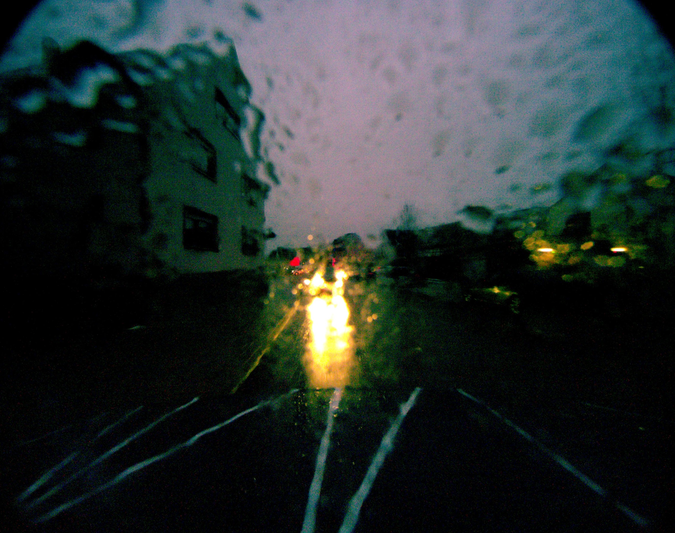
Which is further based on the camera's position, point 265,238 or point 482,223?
point 482,223

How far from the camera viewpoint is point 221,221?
9881 mm

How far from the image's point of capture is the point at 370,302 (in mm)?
11246

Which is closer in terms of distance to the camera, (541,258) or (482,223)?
(541,258)

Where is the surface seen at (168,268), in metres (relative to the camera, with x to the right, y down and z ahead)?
(-5.06, -0.03, 7.03)

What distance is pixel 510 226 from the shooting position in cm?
3535

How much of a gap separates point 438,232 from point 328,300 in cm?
4365

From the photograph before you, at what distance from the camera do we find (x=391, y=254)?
2850 inches

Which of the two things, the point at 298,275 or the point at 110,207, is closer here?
the point at 110,207

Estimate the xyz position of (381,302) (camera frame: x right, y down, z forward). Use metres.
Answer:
(2.00, 1.57, 11.17)

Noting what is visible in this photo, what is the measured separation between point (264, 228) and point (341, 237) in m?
65.1

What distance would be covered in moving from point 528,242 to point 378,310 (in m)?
8.88

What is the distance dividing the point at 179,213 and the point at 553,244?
54.2ft

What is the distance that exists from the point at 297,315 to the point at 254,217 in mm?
7040

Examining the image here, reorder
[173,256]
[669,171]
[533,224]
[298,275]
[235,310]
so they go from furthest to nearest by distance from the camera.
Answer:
[298,275]
[533,224]
[235,310]
[173,256]
[669,171]

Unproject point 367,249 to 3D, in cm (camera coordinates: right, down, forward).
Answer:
(882, -618, 7334)

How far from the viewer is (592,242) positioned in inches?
478

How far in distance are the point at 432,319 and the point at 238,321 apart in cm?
614

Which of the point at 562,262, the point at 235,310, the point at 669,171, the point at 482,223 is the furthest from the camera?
the point at 482,223

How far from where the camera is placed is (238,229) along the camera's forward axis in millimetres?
11347

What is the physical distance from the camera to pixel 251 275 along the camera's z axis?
1254 centimetres

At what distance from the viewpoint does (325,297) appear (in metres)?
15.0

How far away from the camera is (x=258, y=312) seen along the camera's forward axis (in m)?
8.66
